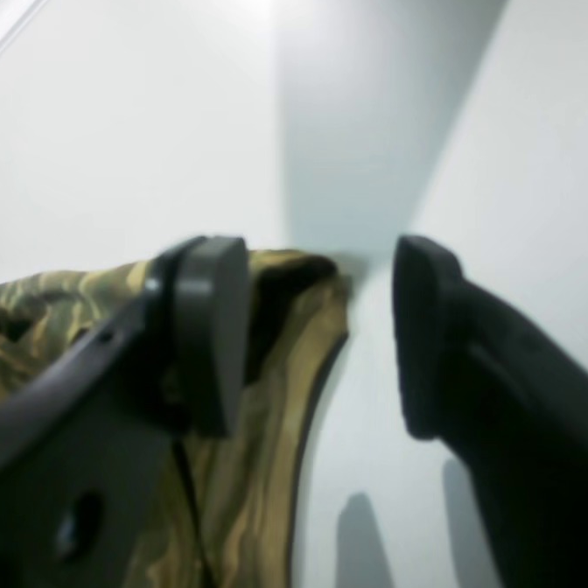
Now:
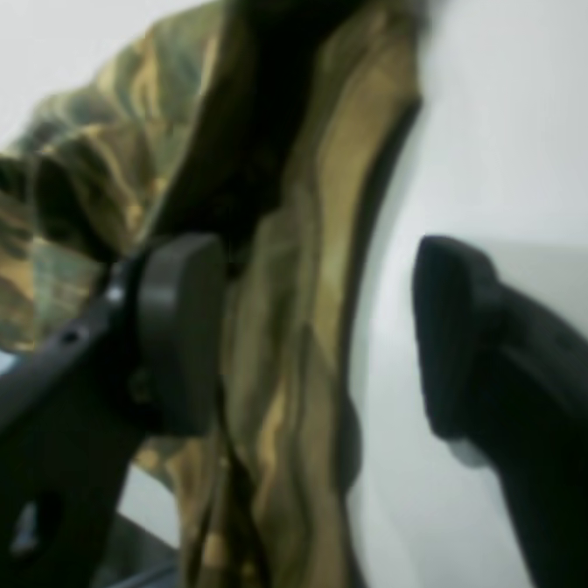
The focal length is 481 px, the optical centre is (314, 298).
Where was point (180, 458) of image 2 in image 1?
[161, 564]
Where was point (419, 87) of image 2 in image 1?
[348, 326]
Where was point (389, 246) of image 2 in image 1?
[328, 411]
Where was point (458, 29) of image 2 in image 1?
[368, 301]
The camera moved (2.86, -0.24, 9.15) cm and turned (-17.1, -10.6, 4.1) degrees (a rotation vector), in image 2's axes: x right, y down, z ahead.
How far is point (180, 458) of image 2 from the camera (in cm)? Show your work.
In image 1: (161, 564)
Lens distortion: small
Corrected for the turn = (161, 564) rotated by (17.1, 10.6, -4.1) degrees = (278, 399)
Parallax in x = 278 - 180 = 98 px
Pixels from centre = 278 - 314 = -36 px
Depth = (focal length * move right - pixels from centre * move ahead) / parallax = (481 * 2.86 - (-36) * 9.15) / 98 = (1375.66 - (-329.4)) / 98 = 1705.06 / 98 = 17.4 cm
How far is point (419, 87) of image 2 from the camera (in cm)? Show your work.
In image 1: (348, 326)
Lens distortion: small
Corrected for the turn = (348, 326) rotated by (17.1, 10.6, -4.1) degrees = (439, 172)
Parallax in y = 172 - 87 = 85 px
Pixels from centre = 172 - 298 = -126 px
Depth = (focal length * move down - pixels from centre * move ahead) / parallax = (481 * (-0.24) - (-126) * 9.15) / 85 = (-115.44 - (-1152.9)) / 85 = 1037.46 / 85 = 12.2 cm
